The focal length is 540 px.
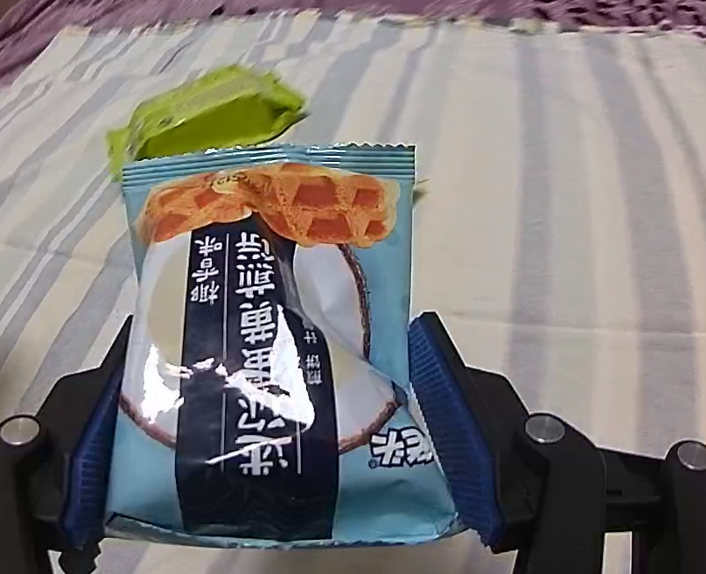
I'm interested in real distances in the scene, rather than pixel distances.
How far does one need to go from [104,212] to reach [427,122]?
0.240 meters

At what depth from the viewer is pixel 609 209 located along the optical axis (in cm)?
27.9

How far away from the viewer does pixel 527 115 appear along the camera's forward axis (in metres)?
0.347

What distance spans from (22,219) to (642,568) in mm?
441

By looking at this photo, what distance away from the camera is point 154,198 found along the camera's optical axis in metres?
0.116

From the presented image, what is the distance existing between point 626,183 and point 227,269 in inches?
10.65

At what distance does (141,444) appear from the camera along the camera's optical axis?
3.27 inches

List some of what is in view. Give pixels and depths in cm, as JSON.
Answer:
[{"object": "light blue waffle snack packet", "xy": [269, 334], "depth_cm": 9.5}]

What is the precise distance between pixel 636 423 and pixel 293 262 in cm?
18.0

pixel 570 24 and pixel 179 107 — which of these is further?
pixel 570 24

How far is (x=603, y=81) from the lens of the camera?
36.3 centimetres

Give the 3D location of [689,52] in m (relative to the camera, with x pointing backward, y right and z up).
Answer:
(-0.376, 0.308, 0.186)

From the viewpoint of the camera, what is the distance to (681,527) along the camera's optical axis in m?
0.061

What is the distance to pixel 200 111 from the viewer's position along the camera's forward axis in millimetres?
350

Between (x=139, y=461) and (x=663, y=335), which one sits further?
(x=663, y=335)

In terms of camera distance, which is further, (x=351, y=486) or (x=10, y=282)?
(x=10, y=282)

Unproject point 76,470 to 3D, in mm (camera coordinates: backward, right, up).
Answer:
(-71, -40, -30)

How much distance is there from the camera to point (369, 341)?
10.4cm
